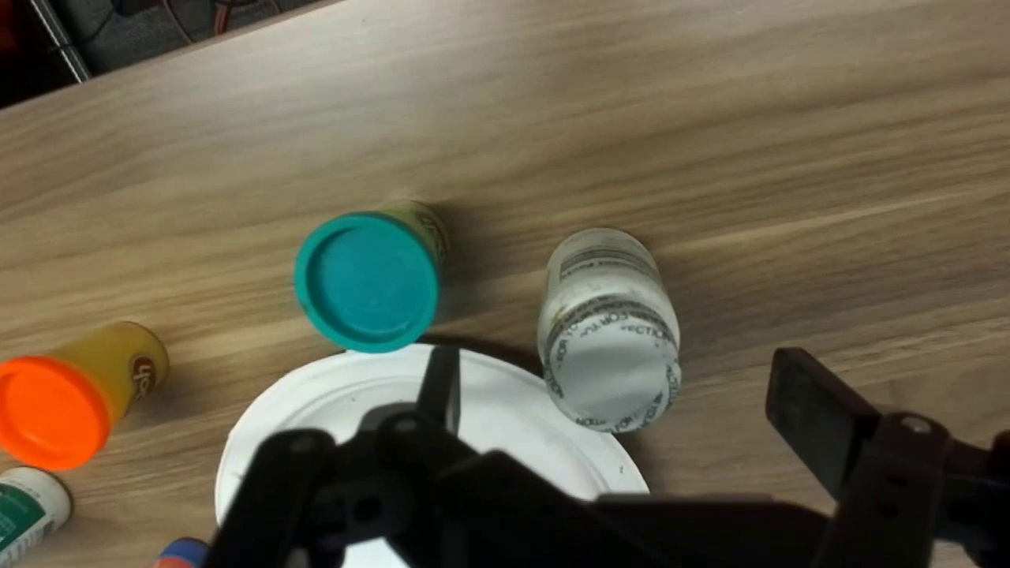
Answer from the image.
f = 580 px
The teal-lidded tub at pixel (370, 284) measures 5.1 centimeters across.
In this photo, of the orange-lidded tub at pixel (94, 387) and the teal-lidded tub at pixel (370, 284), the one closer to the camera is the teal-lidded tub.
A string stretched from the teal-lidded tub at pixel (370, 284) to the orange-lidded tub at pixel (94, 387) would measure 13.0 centimeters.
